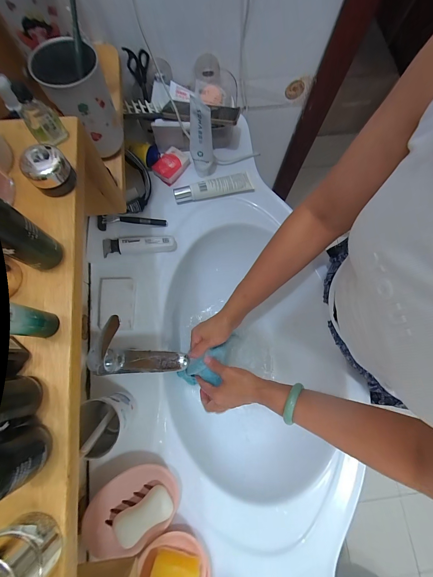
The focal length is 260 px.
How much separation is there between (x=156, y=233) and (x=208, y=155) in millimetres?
201

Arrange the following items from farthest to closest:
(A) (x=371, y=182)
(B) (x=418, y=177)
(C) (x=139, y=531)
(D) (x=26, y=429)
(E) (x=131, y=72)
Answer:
(E) (x=131, y=72) > (C) (x=139, y=531) > (A) (x=371, y=182) > (B) (x=418, y=177) > (D) (x=26, y=429)

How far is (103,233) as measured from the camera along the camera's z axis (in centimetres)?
52.6

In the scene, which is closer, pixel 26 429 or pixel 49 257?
pixel 26 429

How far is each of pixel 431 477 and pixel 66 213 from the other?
458 millimetres

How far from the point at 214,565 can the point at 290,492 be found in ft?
0.55

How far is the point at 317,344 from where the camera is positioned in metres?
0.57

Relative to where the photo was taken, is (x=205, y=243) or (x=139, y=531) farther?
(x=205, y=243)

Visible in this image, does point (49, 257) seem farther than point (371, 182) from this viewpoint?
No

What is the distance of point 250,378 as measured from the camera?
0.44 metres

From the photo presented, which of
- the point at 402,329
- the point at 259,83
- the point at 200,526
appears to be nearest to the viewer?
the point at 402,329

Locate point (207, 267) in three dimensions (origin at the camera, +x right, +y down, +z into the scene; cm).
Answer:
(-2.3, -5.1, 63.6)

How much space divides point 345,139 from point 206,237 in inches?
62.56

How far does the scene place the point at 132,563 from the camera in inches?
10.81

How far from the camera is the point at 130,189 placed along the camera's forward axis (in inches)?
22.20

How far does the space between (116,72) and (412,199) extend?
54.2 centimetres

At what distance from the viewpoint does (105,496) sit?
40.3 cm

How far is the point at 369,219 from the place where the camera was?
0.24 m

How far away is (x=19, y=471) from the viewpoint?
0.469 feet

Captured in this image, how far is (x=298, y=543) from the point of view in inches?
17.29

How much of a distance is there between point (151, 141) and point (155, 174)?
0.238ft

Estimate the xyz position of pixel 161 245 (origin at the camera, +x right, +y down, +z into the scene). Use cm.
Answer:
(-11.4, -9.0, 52.9)

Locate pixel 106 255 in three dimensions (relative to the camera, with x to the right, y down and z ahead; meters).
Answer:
(-0.223, -0.067, 0.519)
